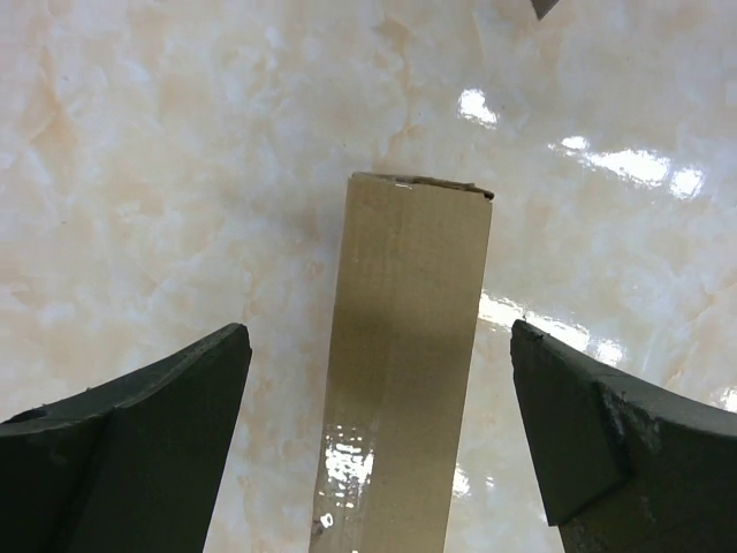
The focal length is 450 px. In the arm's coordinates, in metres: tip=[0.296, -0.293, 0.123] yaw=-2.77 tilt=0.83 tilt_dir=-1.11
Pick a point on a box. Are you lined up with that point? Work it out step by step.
Box: pixel (409, 346)
Where the gripper would land if it went straight down: (381, 329)
Offset right in the image ≈ 0.010 m
Offset up in the image ≈ -0.006 m
Image right, in the arm's axes = (cos(yaw), sin(yaw)) = (cos(-2.77), sin(-2.77)) = (-0.932, -0.363)
Image up, in the arm's axes = (-sin(yaw), cos(yaw)) = (0.363, -0.932)
Move = offset right × image right + offset up × image up = 0.010 × (-0.932, -0.363) + (-0.006) × (0.363, -0.932) = (-0.011, 0.002) m
Target = tip + move = (0.296, -0.293) + (-0.011, 0.002) = (0.285, -0.291) m
Length of the move = √((-0.011)² + 0.002²) = 0.011 m
Lined up (within 0.02 m)? 0.011 < 0.02, so yes
